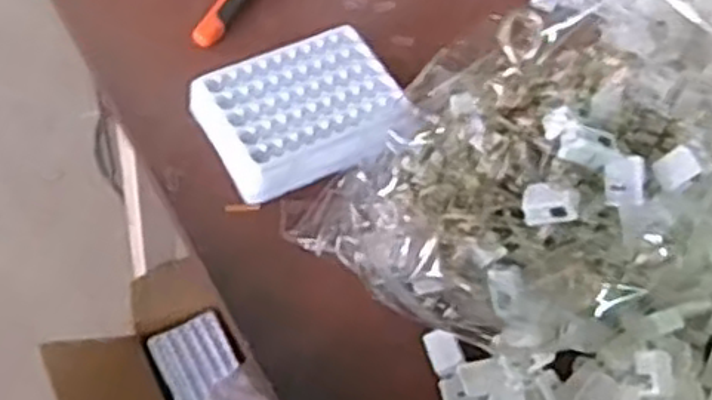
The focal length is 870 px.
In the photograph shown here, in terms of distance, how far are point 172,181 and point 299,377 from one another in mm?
164

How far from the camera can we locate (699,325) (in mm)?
559

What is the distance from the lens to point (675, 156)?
1.555ft

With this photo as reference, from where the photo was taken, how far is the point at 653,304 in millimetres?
541

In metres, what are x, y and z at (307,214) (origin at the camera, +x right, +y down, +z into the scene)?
(-0.032, 0.009, 0.569)

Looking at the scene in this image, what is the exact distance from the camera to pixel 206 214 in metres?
0.563

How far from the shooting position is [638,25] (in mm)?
665

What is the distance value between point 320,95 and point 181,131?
102 millimetres

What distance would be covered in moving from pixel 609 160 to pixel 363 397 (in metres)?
0.187

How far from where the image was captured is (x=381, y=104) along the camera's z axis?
1.965 feet

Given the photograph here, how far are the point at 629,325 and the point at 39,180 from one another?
1.084 meters

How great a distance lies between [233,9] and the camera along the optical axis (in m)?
0.678

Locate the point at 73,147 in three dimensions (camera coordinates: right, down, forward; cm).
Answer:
(-47.1, -8.7, 142.5)

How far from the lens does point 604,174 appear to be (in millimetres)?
482

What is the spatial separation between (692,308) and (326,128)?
248 mm

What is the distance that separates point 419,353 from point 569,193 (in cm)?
13.3

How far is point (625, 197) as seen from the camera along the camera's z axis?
47.3cm

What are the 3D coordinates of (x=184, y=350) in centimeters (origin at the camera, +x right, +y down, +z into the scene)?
(-21.7, 18.9, 110.2)
